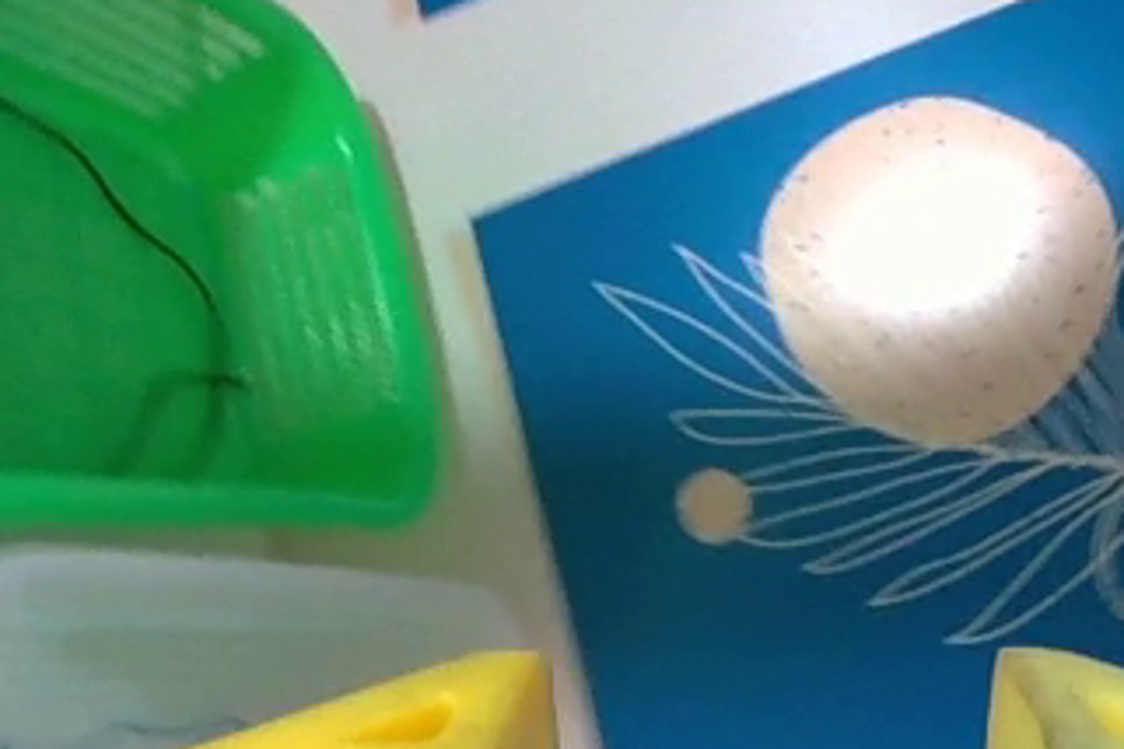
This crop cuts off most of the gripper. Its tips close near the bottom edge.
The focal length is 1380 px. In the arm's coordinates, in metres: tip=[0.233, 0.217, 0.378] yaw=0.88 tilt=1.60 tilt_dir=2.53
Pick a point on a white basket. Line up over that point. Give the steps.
White basket: pixel (82, 663)
Going straight down, the gripper lands: left of the image
Error right in the image ~ 0.130 m
Error up in the image ~ 0.289 m
Image right, in the arm's axes = (cos(yaw), sin(yaw)) = (cos(0.88), sin(0.88)) = (0.637, 0.771)
Image up, in the arm's axes = (-sin(yaw), cos(yaw)) = (-0.771, 0.637)
Move = error right * image right + error up * image up = 0.130 * (0.637, 0.771) + 0.289 * (-0.771, 0.637) = (-0.140, 0.284) m
Target = tip + move = (0.233, 0.217) + (-0.140, 0.284) = (0.093, 0.501) m
Distance to move = sqrt((-0.140)**2 + 0.284**2) = 0.317 m
Lined up to begin with (within 0.02 m)? 0.317 >= 0.02, so no
